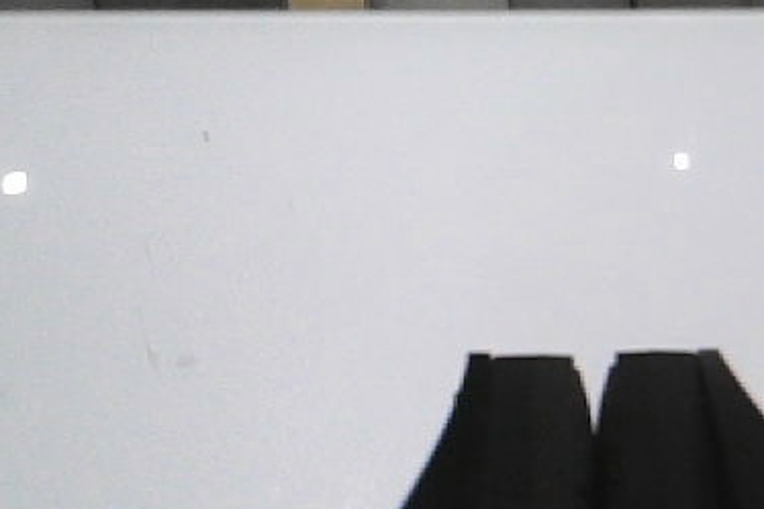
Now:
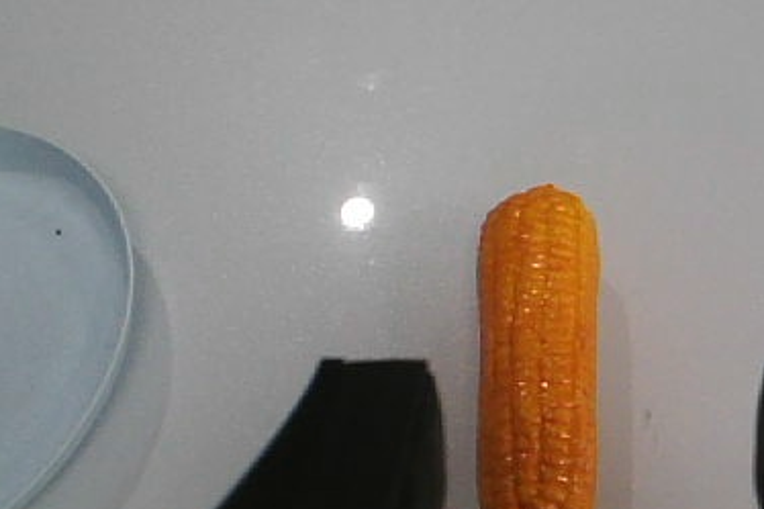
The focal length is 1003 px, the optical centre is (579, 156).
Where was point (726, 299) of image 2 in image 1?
out of view
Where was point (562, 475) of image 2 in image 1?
out of view
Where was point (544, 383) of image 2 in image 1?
out of view
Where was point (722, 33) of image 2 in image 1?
hidden
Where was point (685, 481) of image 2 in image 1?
out of view
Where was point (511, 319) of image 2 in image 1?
out of view
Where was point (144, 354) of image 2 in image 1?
out of view
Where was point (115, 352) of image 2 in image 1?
out of view
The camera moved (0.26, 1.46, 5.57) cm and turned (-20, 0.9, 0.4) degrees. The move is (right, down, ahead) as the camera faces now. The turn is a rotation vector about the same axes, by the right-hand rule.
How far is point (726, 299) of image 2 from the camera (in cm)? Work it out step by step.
In image 1: out of view, so can't triangulate
Depth ~ 38.2 cm
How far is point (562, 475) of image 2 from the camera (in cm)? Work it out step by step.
In image 1: out of view, so can't triangulate
Depth ~ 29.8 cm
